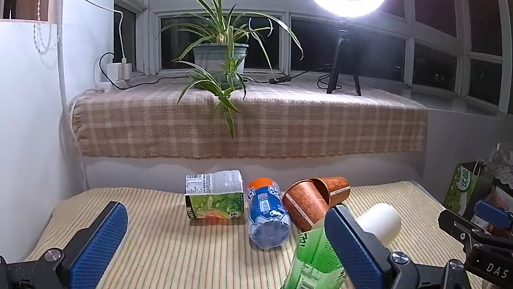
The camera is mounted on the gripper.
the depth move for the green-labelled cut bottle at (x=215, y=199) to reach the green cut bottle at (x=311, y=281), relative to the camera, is closer
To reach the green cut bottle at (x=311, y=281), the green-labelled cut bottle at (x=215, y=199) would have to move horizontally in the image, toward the right.
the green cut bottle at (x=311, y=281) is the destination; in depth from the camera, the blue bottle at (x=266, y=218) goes closer
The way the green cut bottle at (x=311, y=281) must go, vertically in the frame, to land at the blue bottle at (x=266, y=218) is up.
